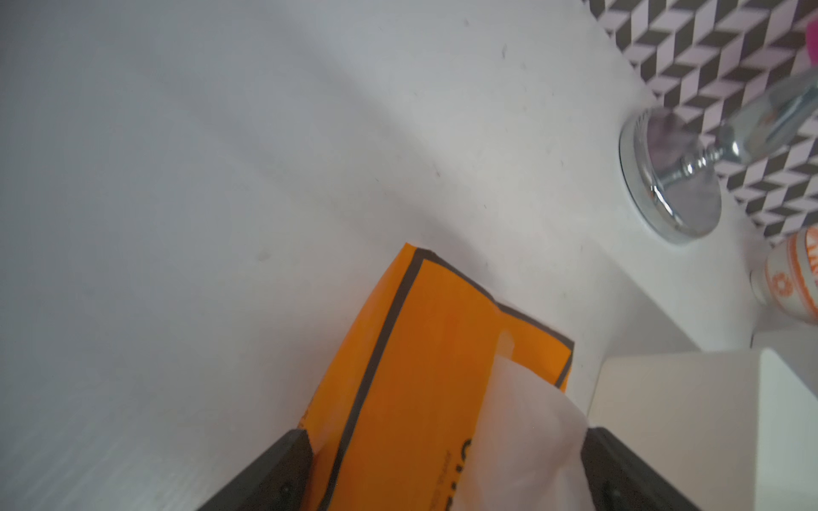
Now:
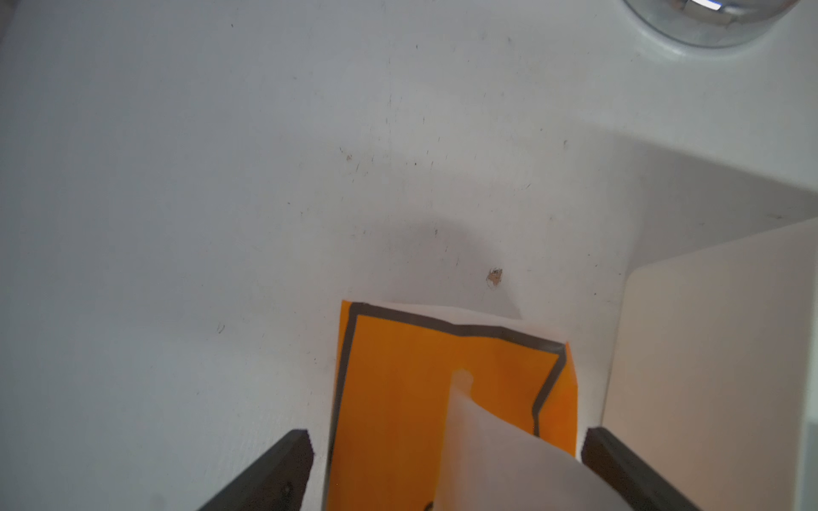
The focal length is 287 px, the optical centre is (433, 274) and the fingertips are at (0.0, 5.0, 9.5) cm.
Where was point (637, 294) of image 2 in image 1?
[611, 376]
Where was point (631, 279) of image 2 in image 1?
[605, 365]
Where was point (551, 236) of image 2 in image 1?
[562, 308]
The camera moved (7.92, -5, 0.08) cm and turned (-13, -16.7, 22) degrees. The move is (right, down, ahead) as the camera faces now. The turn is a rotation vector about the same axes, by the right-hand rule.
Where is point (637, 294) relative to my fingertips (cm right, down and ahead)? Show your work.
Same point in image 1: (611, 376)
Lens distortion: small
Without the rotation = (611, 376) rotated by (13, 16.7, -22) degrees = (769, 217)
Disparity in x = 769 - 637 = 132 px
Pixels from centre = 769 - 433 = 336 px
Depth = (focal length × move right - pixels from centre × move ahead) / disparity = (287 × 7.92 - 336 × 0.08) / 132 = (2273.04 - 26.88) / 132 = 2246.16 / 132 = 17.0 cm
Right of the camera ≈ 12.0 cm
Down from the camera ≈ 1.0 cm
From the fingertips = (right, down, depth) - fingertips = (12.0, 1.0, 17.0) - (0.0, 5.0, 9.5) = (12.0, -4.0, 7.5) cm
Between the fingers? no
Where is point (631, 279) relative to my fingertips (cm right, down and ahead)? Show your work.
Same point in image 1: (605, 365)
Lens distortion: small
Without the rotation = (605, 365) rotated by (13, 16.7, -22) degrees = (756, 207)
Disparity in x = 756 - 631 = 125 px
Pixels from centre = 756 - 433 = 323 px
Depth = (focal length × move right - pixels from centre × move ahead) / disparity = (287 × 7.92 - 323 × 0.08) / 125 = (2273.04 - 25.84) / 125 = 2247.2 / 125 = 18.0 cm
Right of the camera ≈ 12.3 cm
Down from the camera ≈ 0.2 cm
From the fingertips = (right, down, depth) - fingertips = (12.3, 0.2, 18.0) - (0.0, 5.0, 9.5) = (12.3, -4.8, 8.5) cm
Between the fingers? no
